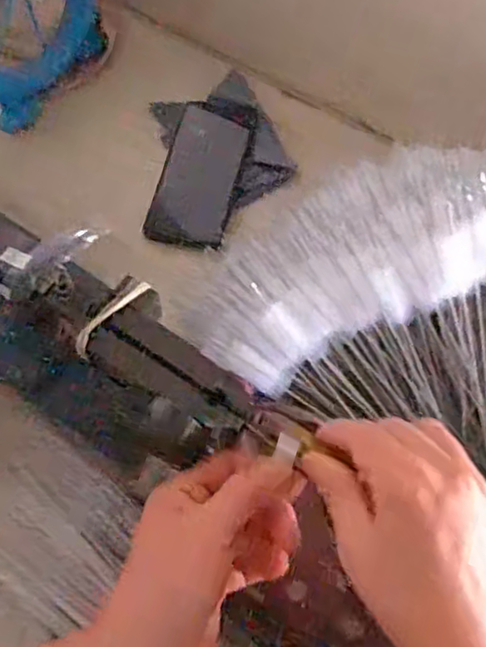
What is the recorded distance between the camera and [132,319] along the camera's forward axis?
0.39 m

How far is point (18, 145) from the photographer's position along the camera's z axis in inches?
25.21

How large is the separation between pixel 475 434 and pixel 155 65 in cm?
49.8

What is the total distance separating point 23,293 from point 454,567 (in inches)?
10.95

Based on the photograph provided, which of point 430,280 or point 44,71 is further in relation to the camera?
point 44,71

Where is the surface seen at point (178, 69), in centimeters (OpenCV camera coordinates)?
(-7.1, -28.2, 68.3)

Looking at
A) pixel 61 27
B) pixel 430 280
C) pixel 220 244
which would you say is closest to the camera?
pixel 430 280

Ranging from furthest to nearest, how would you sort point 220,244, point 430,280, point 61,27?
point 61,27 → point 220,244 → point 430,280

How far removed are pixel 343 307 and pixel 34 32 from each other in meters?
0.44

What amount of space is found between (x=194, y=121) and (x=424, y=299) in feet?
1.14

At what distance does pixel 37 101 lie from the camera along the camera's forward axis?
2.153ft

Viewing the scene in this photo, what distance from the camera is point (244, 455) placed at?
364 mm

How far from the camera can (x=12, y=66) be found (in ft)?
2.03

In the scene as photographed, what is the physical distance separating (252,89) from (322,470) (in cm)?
45.7

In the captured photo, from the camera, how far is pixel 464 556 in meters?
0.29

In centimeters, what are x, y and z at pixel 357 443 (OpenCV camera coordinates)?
(5.6, 5.7, 32.9)

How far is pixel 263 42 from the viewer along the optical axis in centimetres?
66.5

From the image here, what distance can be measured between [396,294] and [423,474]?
14.9 centimetres

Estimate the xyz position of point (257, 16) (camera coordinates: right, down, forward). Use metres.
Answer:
(0.016, -0.336, 0.669)

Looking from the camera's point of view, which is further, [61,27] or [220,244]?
[61,27]

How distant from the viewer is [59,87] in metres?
0.67

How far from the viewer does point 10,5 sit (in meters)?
0.59

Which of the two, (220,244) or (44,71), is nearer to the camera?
(220,244)
